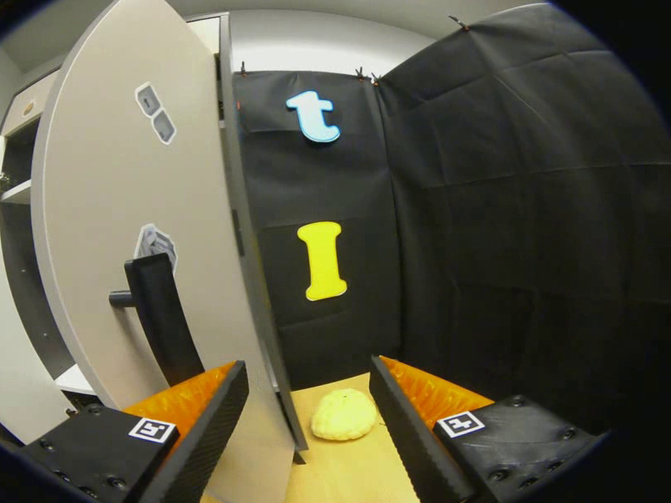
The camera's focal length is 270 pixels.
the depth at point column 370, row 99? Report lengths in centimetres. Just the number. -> 111.8
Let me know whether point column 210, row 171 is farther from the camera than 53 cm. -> No.
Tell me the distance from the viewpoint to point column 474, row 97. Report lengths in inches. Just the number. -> 25.5
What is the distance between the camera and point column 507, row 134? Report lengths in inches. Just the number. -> 23.4
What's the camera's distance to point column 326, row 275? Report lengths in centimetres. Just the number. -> 104.1
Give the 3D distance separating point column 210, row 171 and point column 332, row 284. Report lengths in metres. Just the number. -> 0.838
